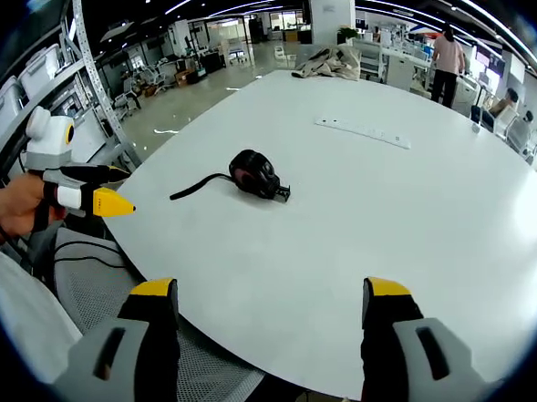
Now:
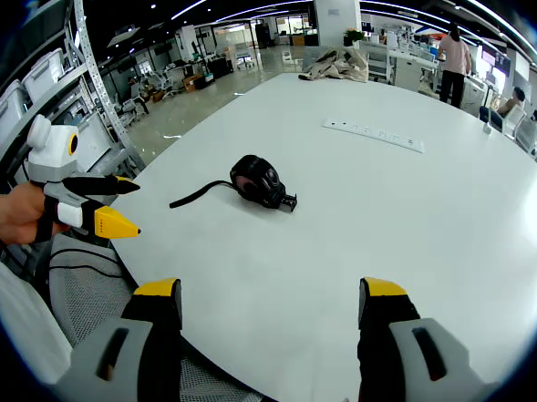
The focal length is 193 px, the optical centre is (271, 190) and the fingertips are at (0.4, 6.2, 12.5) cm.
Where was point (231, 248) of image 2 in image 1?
[230, 236]
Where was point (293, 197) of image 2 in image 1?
[286, 188]
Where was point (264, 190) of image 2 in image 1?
[261, 181]
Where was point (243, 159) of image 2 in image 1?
[241, 154]
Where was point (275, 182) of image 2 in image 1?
[271, 175]
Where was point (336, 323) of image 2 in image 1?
[331, 309]
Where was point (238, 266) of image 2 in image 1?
[237, 253]
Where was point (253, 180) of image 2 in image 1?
[250, 172]
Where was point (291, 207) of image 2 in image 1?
[285, 197]
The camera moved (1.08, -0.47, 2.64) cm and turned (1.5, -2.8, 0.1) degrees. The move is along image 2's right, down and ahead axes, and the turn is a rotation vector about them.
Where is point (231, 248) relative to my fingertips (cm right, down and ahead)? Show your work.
Same point in image 1: (230, 236)
Lens distortion: small
Without the rotation = (230, 236) rotated by (-1.5, 2.8, -0.1) degrees = (240, 241)
Disparity in x = 240 − 231 = 9 px, too small to triangulate
Depth ≈ 30.3 cm
Right of the camera ≈ -6.7 cm
Down from the camera ≈ 9.5 cm
From the fingertips = (right, down, depth) − fingertips = (-6.7, 9.5, 30.3) − (0.4, 6.2, 12.5) = (-7.1, 3.3, 17.8) cm
If I closed now, would that point be between the fingertips? no
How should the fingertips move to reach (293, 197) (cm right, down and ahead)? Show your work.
Same point in image 1: (286, 188)
Lens distortion: small
Without the rotation = (286, 188) rotated by (-1.5, 2.8, -0.1) degrees = (296, 193)
Disparity in y = 193 − 197 = -4 px, too small to triangulate
Depth ≈ 33.5 cm
Right of the camera = (x − centre x) × depth / focal length = (293 − 271) × 33.5 / 193 = 3.8 cm
Down from the camera = (y − centre y) × depth / focal length = (197 − 190) × 33.5 / 193 = 1.2 cm
From the fingertips = (right, down, depth) − fingertips = (3.8, 1.2, 33.5) − (0.4, 6.2, 12.5) = (3.4, -5.0, 21.0) cm
If I closed now, would that point be between the fingertips? no
